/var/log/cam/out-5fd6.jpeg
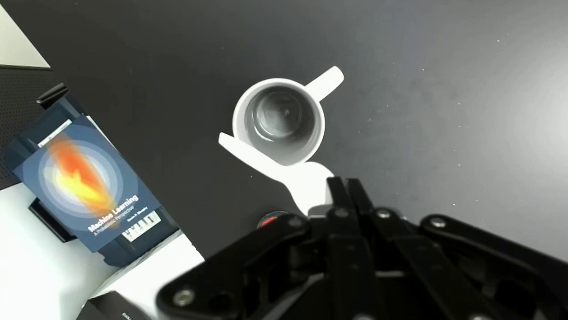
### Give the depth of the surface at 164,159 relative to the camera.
Approximately 44.2 centimetres.

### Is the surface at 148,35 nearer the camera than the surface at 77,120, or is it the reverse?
The surface at 148,35.

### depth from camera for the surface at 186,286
Approximately 8.9 centimetres.

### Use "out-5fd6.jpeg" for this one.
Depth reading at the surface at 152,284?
Approximately 71.9 centimetres.

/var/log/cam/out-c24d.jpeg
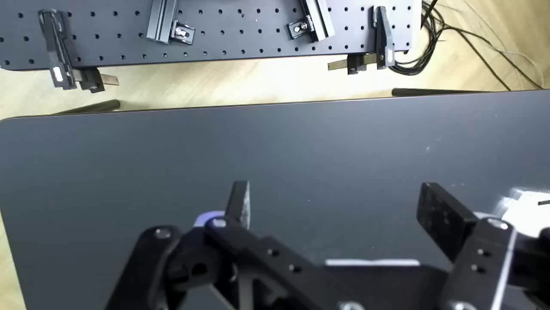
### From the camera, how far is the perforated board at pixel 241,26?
Approximately 49.5 centimetres.

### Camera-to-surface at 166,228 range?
Approximately 10.8 centimetres.

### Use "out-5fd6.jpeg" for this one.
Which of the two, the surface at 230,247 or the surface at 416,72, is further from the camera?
The surface at 416,72.

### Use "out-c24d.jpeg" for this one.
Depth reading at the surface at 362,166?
Approximately 70.8 centimetres.

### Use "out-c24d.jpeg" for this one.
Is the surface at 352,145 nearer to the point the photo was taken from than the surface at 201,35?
No.

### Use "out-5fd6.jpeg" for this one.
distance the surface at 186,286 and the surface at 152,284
Approximately 72.1 centimetres.

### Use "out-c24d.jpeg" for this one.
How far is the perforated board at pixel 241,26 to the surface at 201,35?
Approximately 6.3 centimetres.

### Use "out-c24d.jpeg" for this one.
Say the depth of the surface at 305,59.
Approximately 139.1 centimetres.

